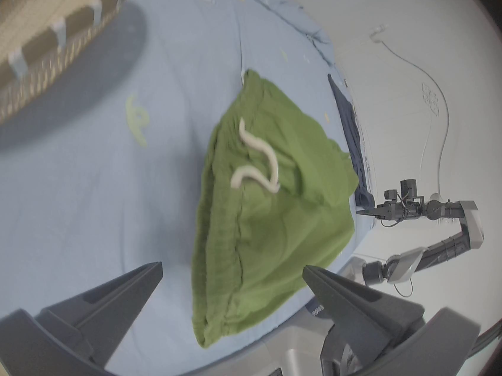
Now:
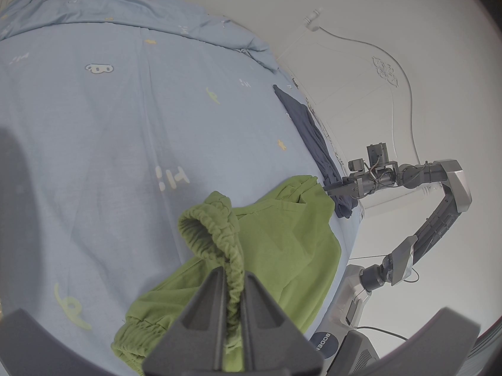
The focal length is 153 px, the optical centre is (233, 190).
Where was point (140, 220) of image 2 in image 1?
[226, 90]
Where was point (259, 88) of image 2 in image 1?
[316, 70]
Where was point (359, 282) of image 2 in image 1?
[361, 272]
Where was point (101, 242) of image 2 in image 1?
[191, 86]
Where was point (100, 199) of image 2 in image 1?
[200, 63]
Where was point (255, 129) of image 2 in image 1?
[310, 93]
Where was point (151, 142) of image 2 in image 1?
[242, 55]
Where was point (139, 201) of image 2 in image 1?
[228, 80]
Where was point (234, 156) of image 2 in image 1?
[294, 98]
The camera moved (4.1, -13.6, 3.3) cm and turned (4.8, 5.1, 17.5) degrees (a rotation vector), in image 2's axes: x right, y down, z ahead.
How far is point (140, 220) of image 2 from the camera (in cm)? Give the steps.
Same point in image 1: (226, 90)
Lens distortion: too large to triangulate
Estimated depth ≈ 15.1 cm
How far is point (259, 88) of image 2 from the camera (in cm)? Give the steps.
Same point in image 1: (316, 70)
Lens distortion: too large to triangulate
Estimated depth ≈ 48.6 cm
